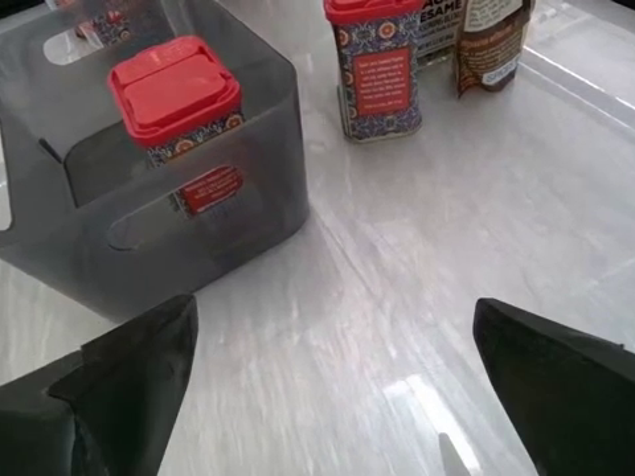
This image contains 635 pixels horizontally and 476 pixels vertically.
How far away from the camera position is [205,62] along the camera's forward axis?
0.186m

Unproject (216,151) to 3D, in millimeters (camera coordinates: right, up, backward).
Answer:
(-39, 33, -163)

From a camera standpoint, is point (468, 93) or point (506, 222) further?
point (468, 93)

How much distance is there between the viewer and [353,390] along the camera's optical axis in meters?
0.180

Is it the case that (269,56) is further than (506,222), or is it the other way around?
(506,222)

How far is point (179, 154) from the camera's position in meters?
0.176

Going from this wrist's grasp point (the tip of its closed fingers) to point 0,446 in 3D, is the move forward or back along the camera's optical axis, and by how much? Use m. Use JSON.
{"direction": "back", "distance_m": 0.066}

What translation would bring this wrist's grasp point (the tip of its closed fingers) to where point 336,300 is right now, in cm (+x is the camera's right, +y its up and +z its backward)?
(0.4, -1.0, -9.7)

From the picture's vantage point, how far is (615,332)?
0.586 ft

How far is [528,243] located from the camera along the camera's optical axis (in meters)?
0.209

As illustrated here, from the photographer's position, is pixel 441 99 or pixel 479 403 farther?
pixel 441 99

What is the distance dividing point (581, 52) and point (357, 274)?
0.220 m

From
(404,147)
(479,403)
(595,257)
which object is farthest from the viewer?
(404,147)

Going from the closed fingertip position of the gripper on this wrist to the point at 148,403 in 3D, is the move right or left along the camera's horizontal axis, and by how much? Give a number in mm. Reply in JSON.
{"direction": "left", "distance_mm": 37}

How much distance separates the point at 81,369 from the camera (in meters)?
0.065

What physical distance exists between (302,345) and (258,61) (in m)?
0.131

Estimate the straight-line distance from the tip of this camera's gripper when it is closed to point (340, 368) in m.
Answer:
0.085

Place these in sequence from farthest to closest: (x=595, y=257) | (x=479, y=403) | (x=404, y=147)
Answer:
(x=404, y=147) → (x=595, y=257) → (x=479, y=403)

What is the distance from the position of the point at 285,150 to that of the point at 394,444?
0.126m

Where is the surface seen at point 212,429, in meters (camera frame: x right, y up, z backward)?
(-0.045, -0.081, -0.178)

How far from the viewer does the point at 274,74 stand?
18.6 centimetres

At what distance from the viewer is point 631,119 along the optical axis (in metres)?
0.246

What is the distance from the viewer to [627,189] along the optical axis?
0.219 metres

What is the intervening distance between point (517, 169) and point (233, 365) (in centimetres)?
18.0

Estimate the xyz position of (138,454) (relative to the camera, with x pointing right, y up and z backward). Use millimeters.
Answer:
(-32, -39, -75)

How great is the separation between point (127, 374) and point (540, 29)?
13.76 inches

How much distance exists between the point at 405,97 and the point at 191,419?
198mm
